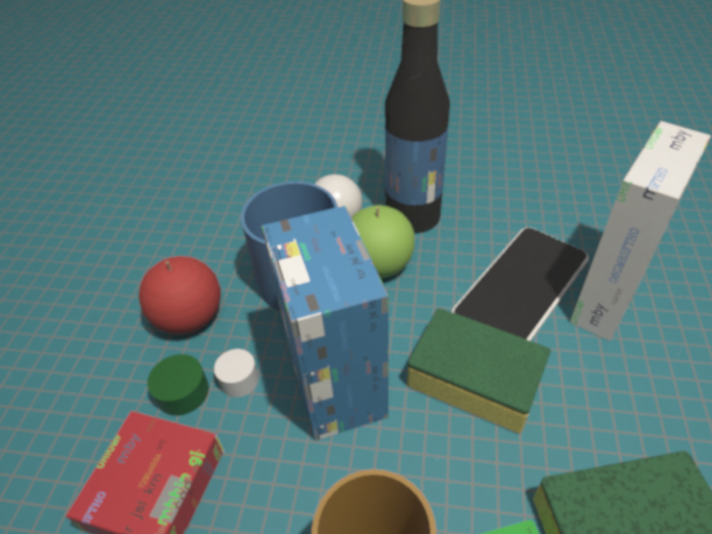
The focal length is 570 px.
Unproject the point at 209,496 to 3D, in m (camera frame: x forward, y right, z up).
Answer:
(0.421, -0.107, -0.169)

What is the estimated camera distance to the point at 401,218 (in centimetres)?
53.3

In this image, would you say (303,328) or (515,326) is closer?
(303,328)

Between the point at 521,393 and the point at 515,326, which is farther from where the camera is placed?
the point at 515,326

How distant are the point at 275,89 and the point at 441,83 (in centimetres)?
38.6

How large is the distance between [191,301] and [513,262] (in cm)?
30.4

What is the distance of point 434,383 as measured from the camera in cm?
45.0

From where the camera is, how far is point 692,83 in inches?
30.85

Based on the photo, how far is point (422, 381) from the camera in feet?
1.498

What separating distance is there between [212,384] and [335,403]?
0.128 metres

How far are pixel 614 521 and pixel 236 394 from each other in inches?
11.50

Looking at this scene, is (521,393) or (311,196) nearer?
(521,393)

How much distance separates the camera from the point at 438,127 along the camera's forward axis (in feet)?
1.683

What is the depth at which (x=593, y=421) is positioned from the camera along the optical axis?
44.7cm

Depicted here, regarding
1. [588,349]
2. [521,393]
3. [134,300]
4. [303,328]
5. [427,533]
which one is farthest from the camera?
[134,300]

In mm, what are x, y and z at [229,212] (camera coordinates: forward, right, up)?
(638, -141, 61)

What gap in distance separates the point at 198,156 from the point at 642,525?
1.969ft

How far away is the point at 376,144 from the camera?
2.346 ft

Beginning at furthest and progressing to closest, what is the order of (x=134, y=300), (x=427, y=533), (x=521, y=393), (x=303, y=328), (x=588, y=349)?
(x=134, y=300)
(x=588, y=349)
(x=521, y=393)
(x=303, y=328)
(x=427, y=533)

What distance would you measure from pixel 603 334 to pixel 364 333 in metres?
0.249

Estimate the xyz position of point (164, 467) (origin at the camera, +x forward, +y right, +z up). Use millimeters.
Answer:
(406, -136, -142)

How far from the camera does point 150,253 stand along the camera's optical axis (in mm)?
599

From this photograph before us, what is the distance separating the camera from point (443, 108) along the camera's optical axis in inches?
19.92
